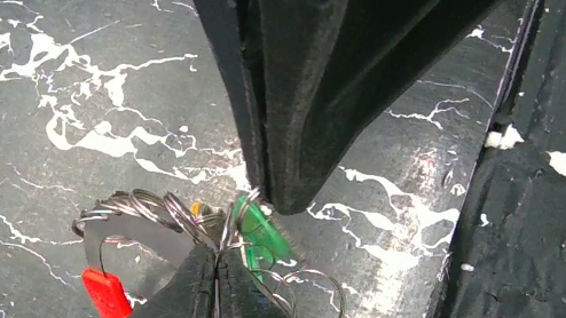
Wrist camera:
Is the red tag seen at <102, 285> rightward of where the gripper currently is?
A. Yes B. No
B
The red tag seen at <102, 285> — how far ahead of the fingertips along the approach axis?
13 millimetres
